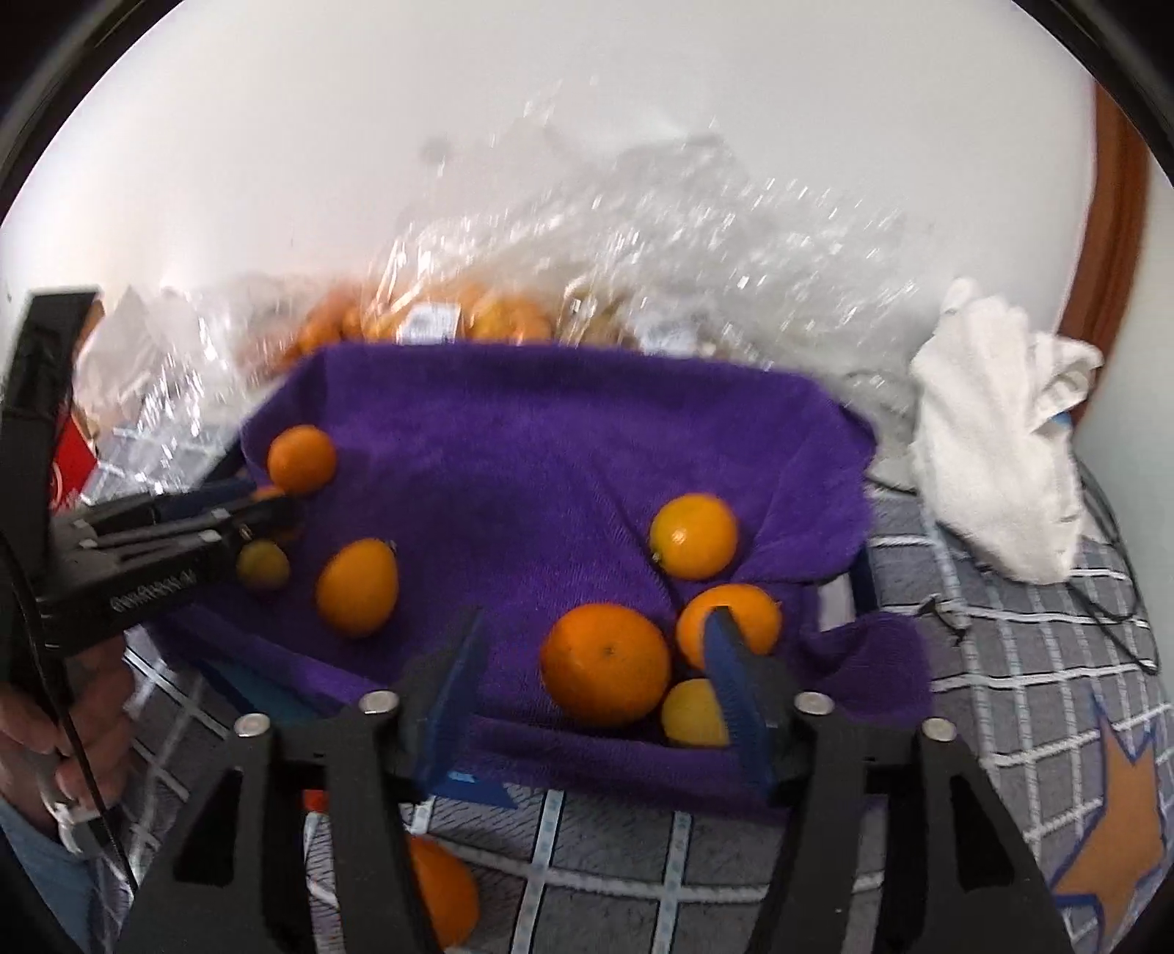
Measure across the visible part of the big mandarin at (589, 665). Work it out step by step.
Real size ≈ 4.1 cm
Edges: (540, 665), (670, 665)
Apparent size = 670 - 540 = 130 px
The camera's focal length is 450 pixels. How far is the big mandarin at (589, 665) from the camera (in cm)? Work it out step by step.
Distance = focal length * real size / apparent size = 450 * 4.1 / 130 = 14.2 cm
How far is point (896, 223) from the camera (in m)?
0.276
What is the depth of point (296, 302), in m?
0.304
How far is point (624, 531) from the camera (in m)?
0.193
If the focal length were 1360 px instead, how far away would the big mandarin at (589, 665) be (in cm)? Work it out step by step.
Distance = focal length * real size / apparent size = 1360 * 4.1 / 130 = 42.9 cm
